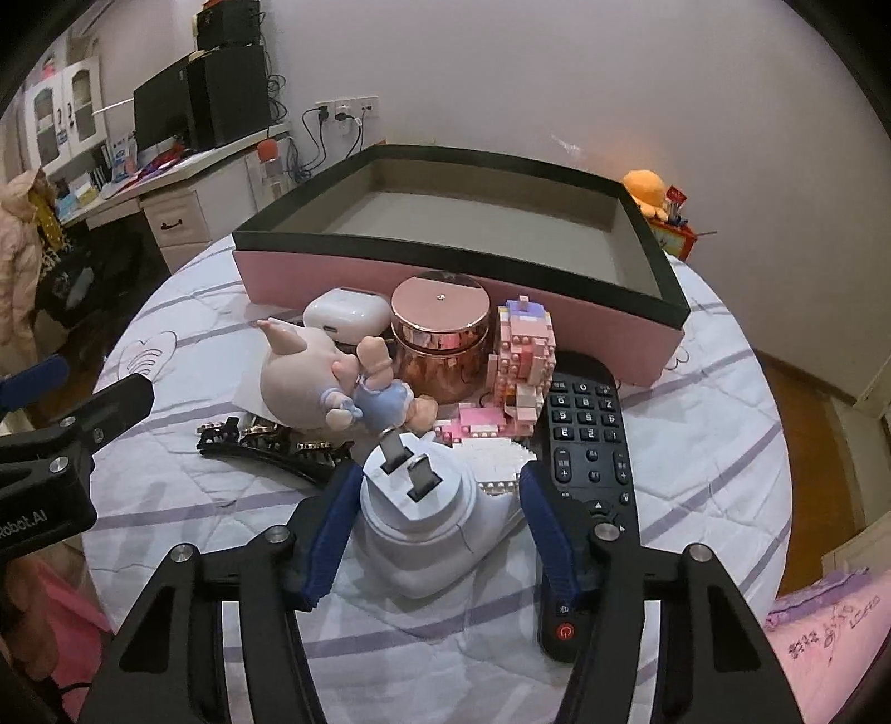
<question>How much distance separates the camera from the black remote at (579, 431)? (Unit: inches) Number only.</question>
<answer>5.8</answer>
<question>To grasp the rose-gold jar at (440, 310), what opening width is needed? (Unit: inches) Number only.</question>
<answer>1.6</answer>
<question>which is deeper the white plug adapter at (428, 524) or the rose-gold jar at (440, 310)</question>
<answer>rose-gold jar</answer>
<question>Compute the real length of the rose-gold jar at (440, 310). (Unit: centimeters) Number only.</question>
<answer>6.6</answer>
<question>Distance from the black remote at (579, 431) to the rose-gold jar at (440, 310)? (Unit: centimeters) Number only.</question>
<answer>8.4</answer>
